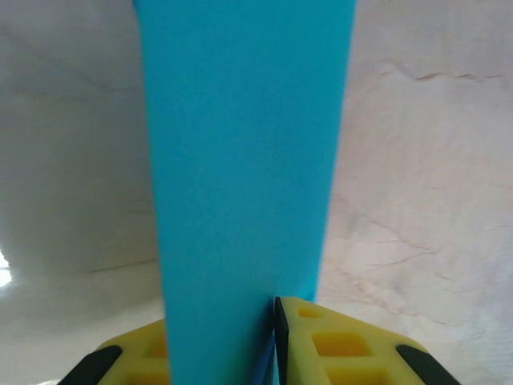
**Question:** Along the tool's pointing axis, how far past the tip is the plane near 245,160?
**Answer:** 2.3 centimeters

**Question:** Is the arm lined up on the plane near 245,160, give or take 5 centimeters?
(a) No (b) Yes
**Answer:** b

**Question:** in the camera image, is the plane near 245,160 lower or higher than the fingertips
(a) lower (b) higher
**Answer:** b

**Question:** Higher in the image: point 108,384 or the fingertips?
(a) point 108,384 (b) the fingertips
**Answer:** b

